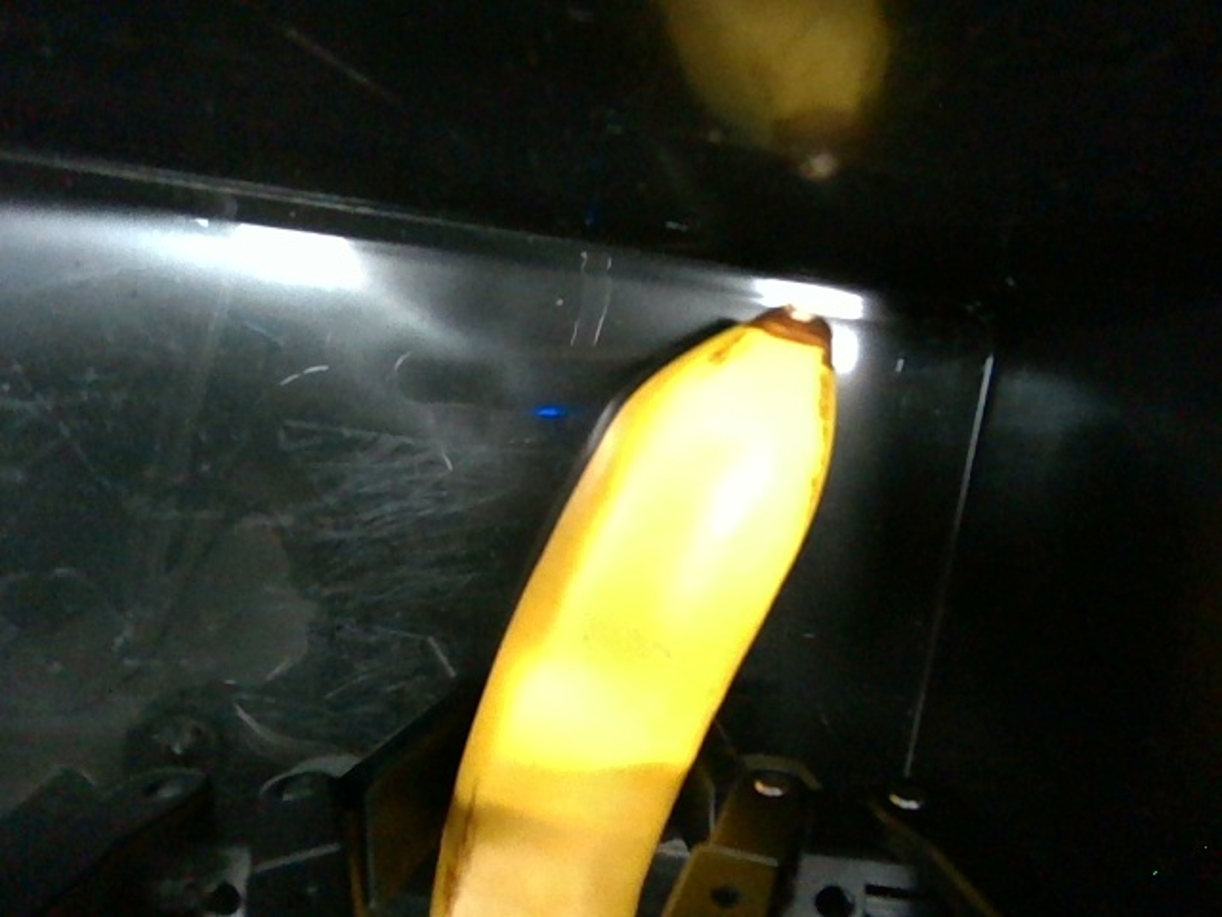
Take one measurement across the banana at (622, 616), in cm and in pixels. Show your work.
Actual size ≈ 3.5 cm
Opposite edges: (531, 574), (736, 668)
Size in the image = √((736 − 531)² + (668 − 574)²) = 226 px
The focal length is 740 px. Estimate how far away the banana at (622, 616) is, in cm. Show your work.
Depth = focal length × actual size ÷ size in the image = 740 × 3.5 ÷ 226 = 11.5 cm
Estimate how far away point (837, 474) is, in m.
0.147
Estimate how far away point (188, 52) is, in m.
0.093
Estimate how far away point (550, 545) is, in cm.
12.0
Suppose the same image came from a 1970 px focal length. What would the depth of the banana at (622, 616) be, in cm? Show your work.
Depth = focal length × actual size ÷ size in the image = 1970 × 3.5 ÷ 226 = 30.5 cm
